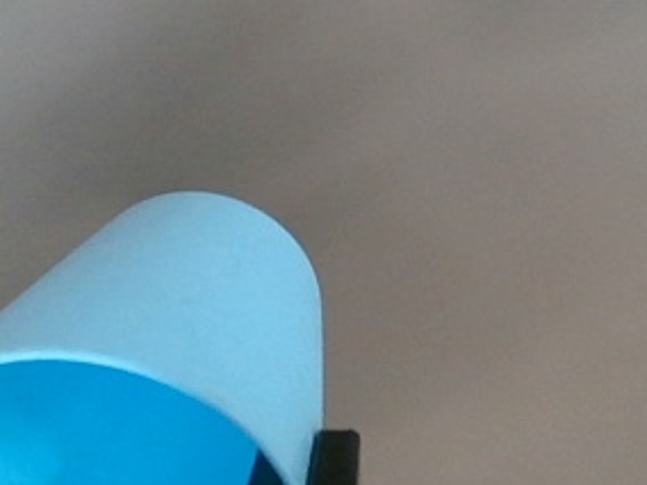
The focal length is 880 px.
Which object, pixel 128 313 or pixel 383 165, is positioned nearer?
pixel 128 313

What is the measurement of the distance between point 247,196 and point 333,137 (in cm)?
4.7

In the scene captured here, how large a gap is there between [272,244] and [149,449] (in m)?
0.06

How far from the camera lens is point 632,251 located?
386 millimetres

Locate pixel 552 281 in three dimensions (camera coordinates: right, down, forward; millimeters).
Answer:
(103, 17, 396)

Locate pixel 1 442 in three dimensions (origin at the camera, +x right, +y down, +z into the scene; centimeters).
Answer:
(-6.7, 4.1, 19.2)

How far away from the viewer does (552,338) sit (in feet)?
1.36

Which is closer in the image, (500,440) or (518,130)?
(518,130)

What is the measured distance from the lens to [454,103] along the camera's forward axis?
35.3 cm

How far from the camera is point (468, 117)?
356 mm

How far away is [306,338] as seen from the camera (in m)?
0.18

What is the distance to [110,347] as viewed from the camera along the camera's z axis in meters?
0.14

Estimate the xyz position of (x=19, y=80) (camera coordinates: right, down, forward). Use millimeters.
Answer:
(-123, -66, 358)

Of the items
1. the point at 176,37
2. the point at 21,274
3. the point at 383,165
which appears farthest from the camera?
the point at 21,274

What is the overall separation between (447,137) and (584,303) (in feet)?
0.35

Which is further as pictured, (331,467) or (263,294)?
(263,294)

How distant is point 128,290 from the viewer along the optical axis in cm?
15.8

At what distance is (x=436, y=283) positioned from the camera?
400mm

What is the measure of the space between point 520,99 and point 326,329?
141 millimetres

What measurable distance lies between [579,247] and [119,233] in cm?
25.0

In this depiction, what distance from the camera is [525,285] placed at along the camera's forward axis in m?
0.40

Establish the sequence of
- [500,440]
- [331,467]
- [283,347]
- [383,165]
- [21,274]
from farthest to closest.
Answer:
[500,440]
[21,274]
[383,165]
[283,347]
[331,467]

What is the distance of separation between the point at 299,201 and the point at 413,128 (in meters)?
0.06
